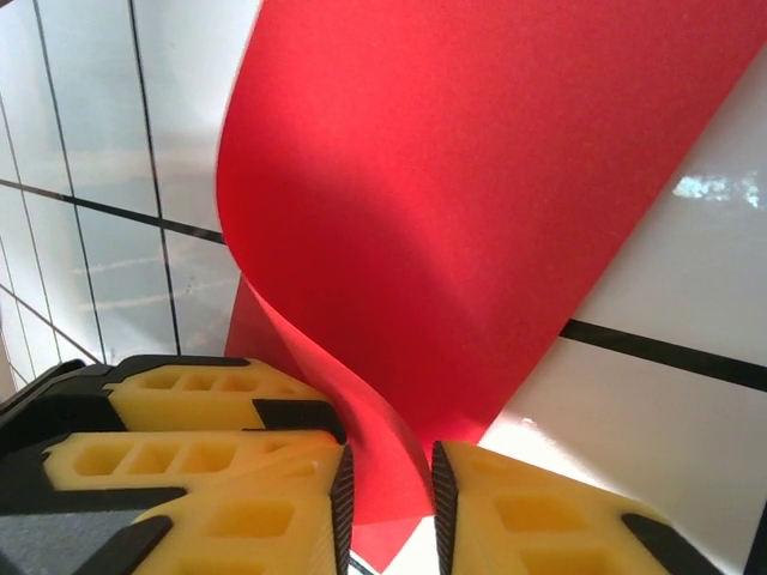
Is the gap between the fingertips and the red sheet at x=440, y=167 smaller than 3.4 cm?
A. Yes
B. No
B
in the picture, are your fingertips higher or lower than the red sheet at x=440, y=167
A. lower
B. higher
A
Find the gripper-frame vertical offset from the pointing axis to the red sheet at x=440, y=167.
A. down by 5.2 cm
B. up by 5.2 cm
B
